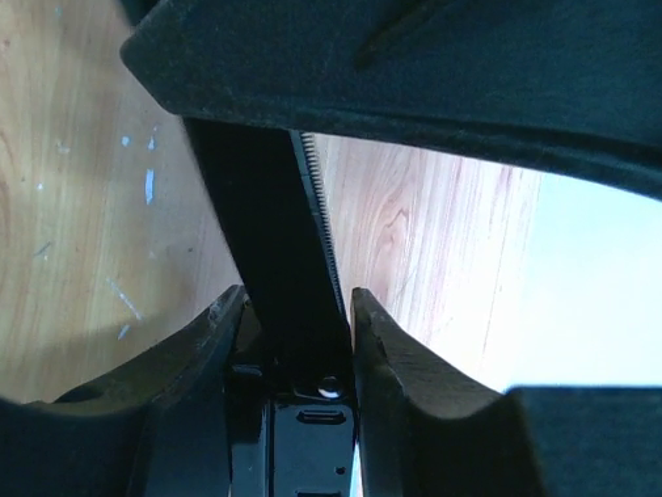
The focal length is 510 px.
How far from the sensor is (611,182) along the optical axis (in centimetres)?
6.5

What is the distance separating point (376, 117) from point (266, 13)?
2.0 centimetres

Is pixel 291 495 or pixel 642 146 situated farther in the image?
pixel 291 495

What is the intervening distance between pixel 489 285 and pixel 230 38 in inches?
15.69

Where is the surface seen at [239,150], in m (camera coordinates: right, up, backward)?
(-0.017, 0.018, -0.091)

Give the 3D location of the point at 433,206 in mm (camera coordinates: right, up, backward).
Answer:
(60, 25, -299)

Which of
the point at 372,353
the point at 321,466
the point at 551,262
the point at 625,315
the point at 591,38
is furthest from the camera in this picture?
the point at 551,262

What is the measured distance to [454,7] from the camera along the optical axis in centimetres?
6.2

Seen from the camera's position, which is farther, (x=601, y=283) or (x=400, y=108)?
(x=601, y=283)

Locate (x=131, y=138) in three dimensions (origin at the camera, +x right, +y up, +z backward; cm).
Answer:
(-4.9, 2.7, -12.4)

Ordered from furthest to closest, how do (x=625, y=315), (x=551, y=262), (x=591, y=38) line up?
(x=551, y=262)
(x=625, y=315)
(x=591, y=38)

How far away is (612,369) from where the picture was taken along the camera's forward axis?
1.646 feet

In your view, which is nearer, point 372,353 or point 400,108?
point 400,108

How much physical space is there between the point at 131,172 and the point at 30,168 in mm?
25

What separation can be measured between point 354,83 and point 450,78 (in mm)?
13

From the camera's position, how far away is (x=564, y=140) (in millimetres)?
66

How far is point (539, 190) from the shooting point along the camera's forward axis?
542mm

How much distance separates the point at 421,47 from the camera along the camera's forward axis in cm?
6.5

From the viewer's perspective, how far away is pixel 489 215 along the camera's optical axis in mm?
400

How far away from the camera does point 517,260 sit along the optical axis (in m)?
0.504

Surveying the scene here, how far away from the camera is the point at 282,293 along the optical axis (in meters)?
0.106

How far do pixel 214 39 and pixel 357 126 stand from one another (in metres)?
0.023

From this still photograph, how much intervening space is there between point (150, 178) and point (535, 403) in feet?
0.384
